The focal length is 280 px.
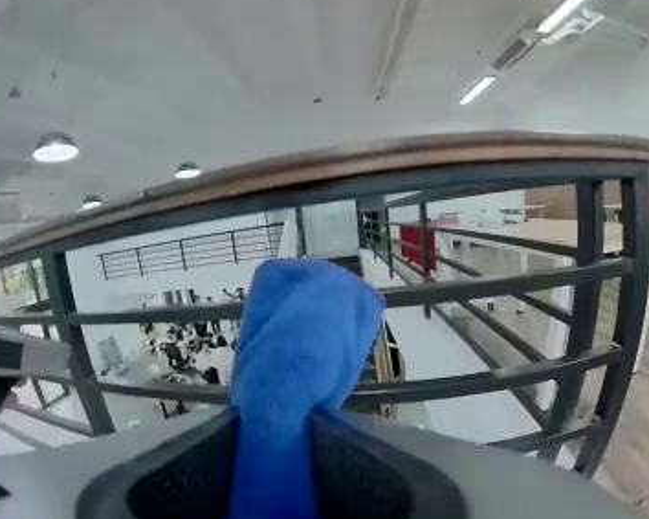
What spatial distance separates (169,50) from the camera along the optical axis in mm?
2995

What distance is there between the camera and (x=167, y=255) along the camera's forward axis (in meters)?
6.780

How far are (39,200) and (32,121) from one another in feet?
5.522

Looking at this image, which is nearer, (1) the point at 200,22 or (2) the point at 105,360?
(1) the point at 200,22

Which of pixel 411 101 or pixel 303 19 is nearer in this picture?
pixel 303 19

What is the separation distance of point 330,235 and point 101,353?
7.831m

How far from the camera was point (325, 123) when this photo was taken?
19.597 feet

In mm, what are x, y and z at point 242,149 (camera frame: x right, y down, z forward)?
(-1865, -2636, 6106)

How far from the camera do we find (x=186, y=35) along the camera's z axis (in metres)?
2.846

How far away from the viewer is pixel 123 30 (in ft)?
7.458

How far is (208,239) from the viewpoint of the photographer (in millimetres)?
6721

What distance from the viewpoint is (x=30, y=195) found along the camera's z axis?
348.2 centimetres

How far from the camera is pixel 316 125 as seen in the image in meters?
5.994

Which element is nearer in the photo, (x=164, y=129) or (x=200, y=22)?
(x=200, y=22)

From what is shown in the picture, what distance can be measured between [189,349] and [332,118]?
22.853ft

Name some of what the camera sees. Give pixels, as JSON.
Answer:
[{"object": "handrail", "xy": [417, 165]}, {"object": "cloth", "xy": [303, 360]}]

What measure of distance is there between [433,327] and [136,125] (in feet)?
20.165

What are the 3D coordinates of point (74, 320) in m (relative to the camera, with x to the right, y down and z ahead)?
(-0.618, 0.150, 0.508)
